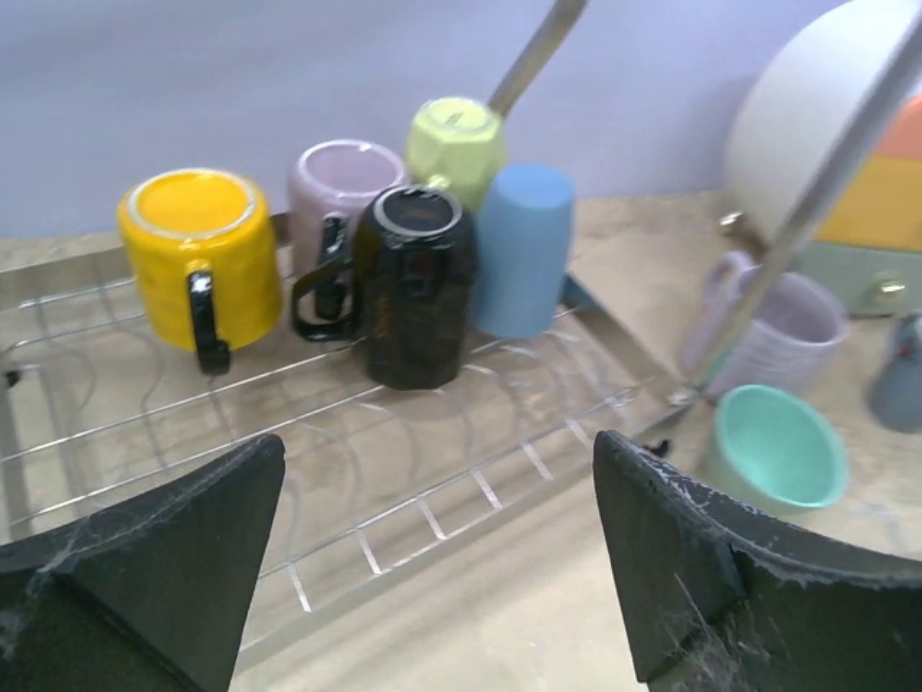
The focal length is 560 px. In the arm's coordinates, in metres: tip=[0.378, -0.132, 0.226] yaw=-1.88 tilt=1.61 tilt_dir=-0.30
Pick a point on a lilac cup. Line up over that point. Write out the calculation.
Lilac cup: at (811, 320)
Where the gripper would land: (396, 674)
Offset right in the picture ≈ 0.312 m
Offset up in the picture ≈ 0.249 m
Picture right, in the arm's axes = (cos(yaw), sin(yaw)) = (cos(-1.88), sin(-1.88)) = (-0.304, -0.953)
Picture up, in the arm's axes = (-sin(yaw), cos(yaw)) = (0.953, -0.304)
Move = offset right * picture right + offset up * picture up = 0.312 * (-0.304, -0.953) + 0.249 * (0.953, -0.304) = (0.142, -0.373) m
Goal = tip + move = (0.378, -0.132) + (0.142, -0.373) = (0.520, -0.505) m
Length of the move = sqrt(0.142^2 + (-0.373)^2) = 0.399 m
Already lined up (within 0.02 m)? 0.399 >= 0.02, so no
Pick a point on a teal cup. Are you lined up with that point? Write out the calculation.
Teal cup: at (775, 454)
Where the gripper would land: (396, 674)
Offset right in the picture ≈ 0.264 m
Offset up in the picture ≈ 0.146 m
Picture right, in the arm's axes = (cos(yaw), sin(yaw)) = (cos(-1.88), sin(-1.88)) = (-0.304, -0.953)
Picture up, in the arm's axes = (-sin(yaw), cos(yaw)) = (0.953, -0.304)
Move = offset right * picture right + offset up * picture up = 0.264 * (-0.304, -0.953) + 0.146 * (0.953, -0.304) = (0.059, -0.296) m
Goal = tip + move = (0.378, -0.132) + (0.059, -0.296) = (0.437, -0.428) m
Length of the move = sqrt(0.059^2 + (-0.296)^2) = 0.302 m
Lined up (within 0.02 m)? 0.302 >= 0.02, so no
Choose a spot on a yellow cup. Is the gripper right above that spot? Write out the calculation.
Yellow cup: at (196, 227)
Where the gripper would land: (396, 674)
Offset right in the picture ≈ -0.135 m
Offset up in the picture ≈ 0.183 m
Picture right, in the arm's axes = (cos(yaw), sin(yaw)) = (cos(-1.88), sin(-1.88)) = (-0.304, -0.953)
Picture up, in the arm's axes = (-sin(yaw), cos(yaw)) = (0.953, -0.304)
Move = offset right * picture right + offset up * picture up = -0.135 * (-0.304, -0.953) + 0.183 * (0.953, -0.304) = (0.215, 0.073) m
Goal = tip + move = (0.378, -0.132) + (0.215, 0.073) = (0.593, -0.059) m
Length of the move = sqrt(0.215^2 + 0.073^2) = 0.227 m
Lined up (within 0.02 m)? 0.227 >= 0.02, so no
